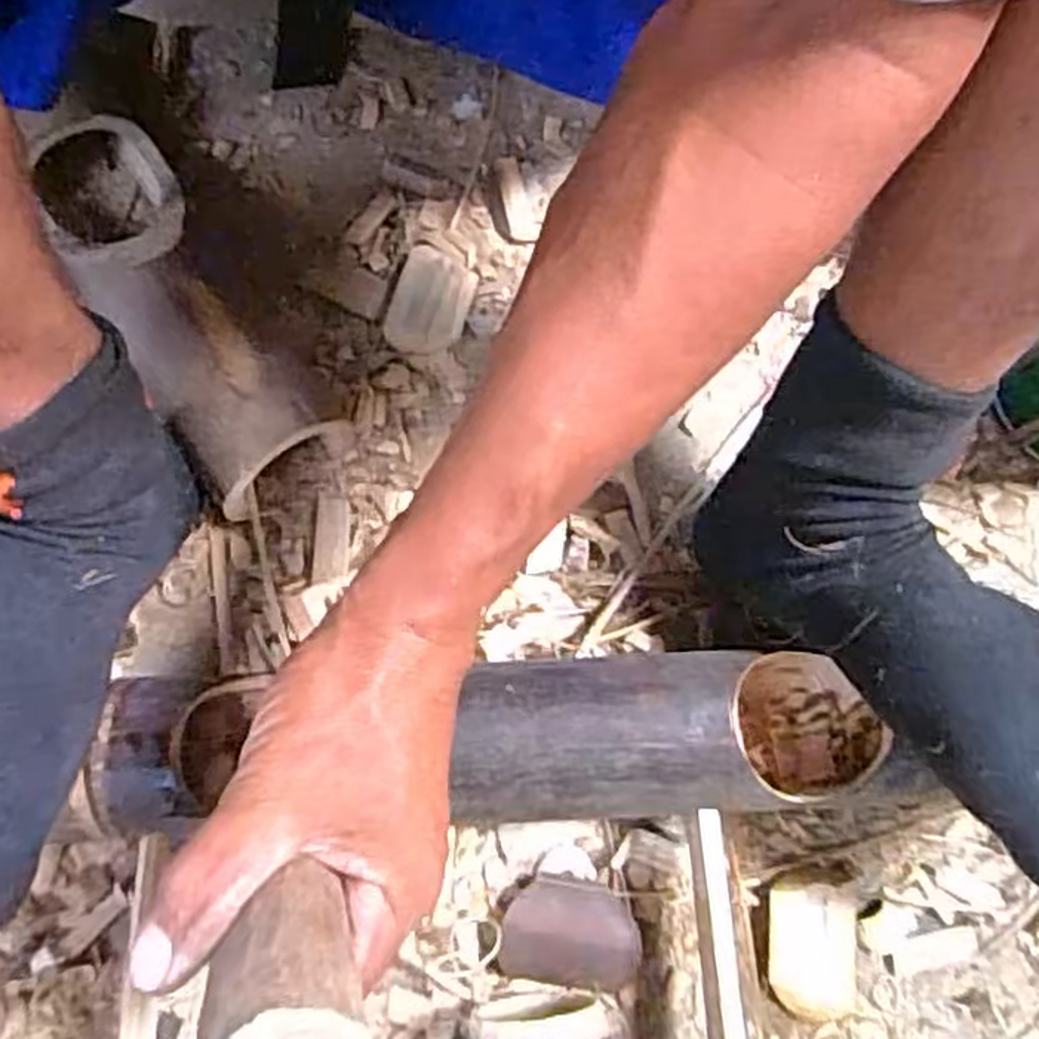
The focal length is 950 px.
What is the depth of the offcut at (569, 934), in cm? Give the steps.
Edges: (499, 934), (641, 934)
True span ≈ 6.3 cm
Span in pixels = 641 − 499 = 142 px
Distance from the camera = focal length × true span / span in pixels = 950 × 6.3 / 142 = 42.1 cm
